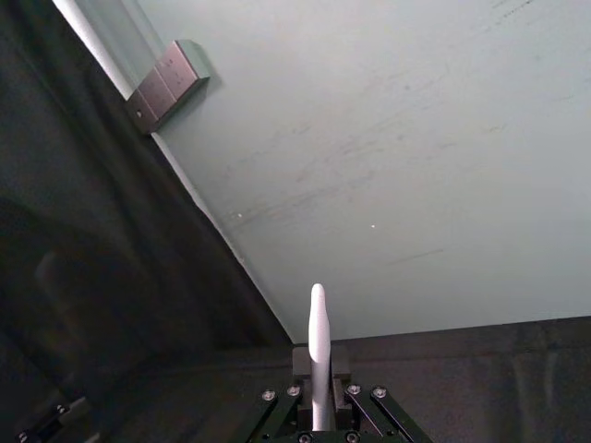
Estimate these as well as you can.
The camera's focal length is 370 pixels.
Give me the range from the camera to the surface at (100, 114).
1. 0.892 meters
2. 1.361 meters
1.
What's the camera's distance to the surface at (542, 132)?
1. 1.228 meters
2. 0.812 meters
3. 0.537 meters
3.
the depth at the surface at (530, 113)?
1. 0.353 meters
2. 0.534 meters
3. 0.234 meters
2.
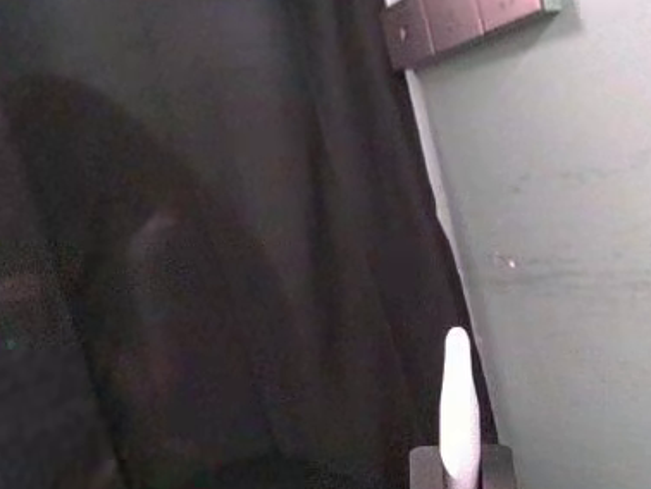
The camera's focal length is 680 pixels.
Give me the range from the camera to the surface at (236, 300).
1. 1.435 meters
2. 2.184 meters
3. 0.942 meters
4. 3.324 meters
3.
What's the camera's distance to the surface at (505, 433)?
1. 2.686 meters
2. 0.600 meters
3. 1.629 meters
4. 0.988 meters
4.
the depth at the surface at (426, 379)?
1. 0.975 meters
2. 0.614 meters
1.
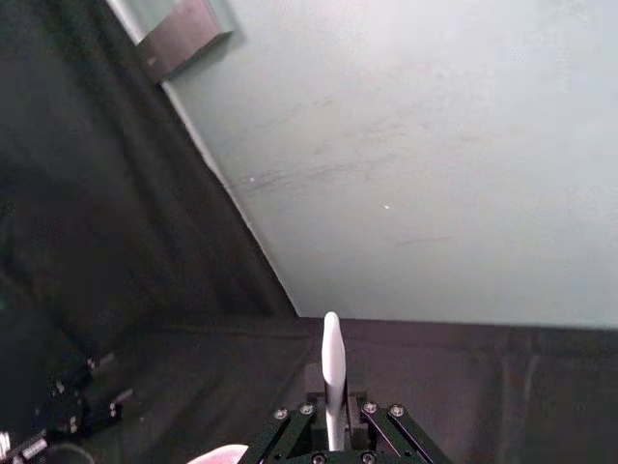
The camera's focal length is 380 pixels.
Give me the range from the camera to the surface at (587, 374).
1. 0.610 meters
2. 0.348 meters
2.
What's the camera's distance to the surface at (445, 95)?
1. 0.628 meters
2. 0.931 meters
1.
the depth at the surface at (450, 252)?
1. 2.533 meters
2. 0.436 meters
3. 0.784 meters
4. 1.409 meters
3.
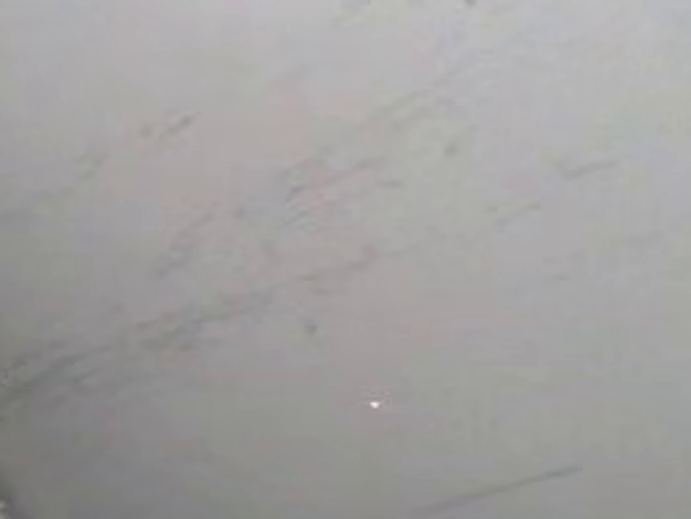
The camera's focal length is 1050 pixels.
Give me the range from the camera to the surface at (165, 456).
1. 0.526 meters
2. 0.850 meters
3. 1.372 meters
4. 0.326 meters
2.
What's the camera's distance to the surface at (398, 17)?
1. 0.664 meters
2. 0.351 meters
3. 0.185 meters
1.
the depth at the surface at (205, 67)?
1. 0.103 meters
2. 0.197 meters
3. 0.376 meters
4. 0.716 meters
4.
